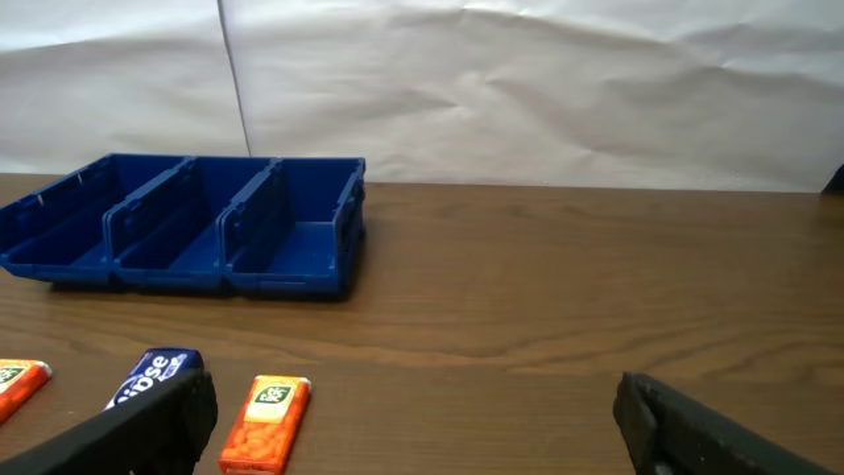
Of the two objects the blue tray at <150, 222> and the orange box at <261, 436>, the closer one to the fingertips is the orange box.
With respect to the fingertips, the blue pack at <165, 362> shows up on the left side of the frame.
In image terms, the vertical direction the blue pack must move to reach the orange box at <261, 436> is down.
